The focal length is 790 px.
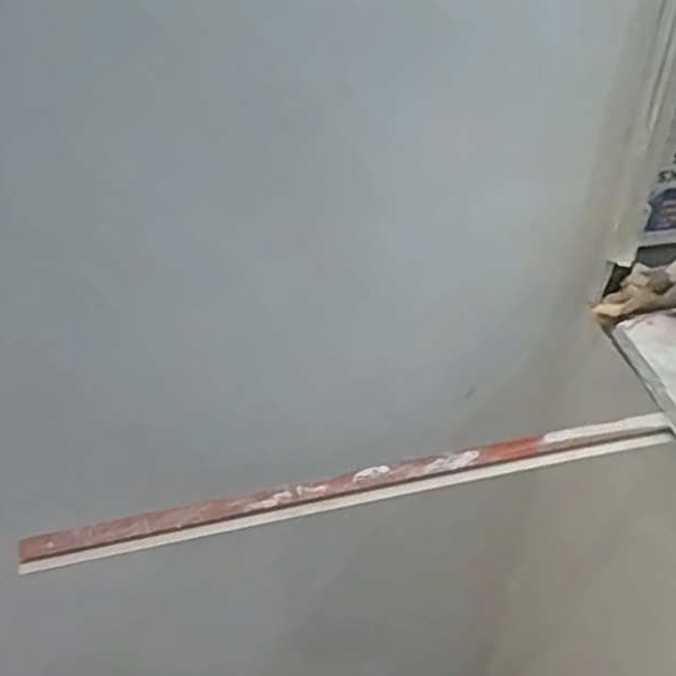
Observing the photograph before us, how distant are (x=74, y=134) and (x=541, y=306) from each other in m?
0.647

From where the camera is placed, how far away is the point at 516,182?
2.500 feet

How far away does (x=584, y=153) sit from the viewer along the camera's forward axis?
0.759m

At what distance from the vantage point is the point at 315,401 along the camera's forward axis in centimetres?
77.3

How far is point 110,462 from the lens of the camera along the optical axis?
725 millimetres

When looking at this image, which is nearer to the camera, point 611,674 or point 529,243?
point 529,243

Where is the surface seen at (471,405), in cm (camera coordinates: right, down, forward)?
(16.1, 8.2, 95.1)

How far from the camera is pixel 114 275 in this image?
48.8 cm

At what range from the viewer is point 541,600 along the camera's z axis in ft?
3.407

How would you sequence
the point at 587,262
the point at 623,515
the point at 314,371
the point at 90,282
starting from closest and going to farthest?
1. the point at 90,282
2. the point at 314,371
3. the point at 587,262
4. the point at 623,515

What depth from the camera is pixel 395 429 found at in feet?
3.085

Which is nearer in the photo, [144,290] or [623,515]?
[144,290]

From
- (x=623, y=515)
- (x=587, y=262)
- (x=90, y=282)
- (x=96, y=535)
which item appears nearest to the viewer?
(x=90, y=282)

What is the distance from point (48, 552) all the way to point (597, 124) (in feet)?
2.012

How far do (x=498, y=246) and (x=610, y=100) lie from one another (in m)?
0.170

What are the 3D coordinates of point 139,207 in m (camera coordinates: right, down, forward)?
(-0.104, -0.069, 0.420)

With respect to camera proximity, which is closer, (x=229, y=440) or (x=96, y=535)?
(x=96, y=535)

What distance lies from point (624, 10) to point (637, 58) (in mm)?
45

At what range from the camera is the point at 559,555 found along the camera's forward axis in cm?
100.4

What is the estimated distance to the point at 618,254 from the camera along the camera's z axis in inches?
32.81

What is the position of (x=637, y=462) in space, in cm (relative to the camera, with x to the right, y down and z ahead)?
(33.9, 14.1, 89.2)

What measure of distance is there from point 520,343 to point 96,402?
480 mm

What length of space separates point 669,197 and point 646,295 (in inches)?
3.99
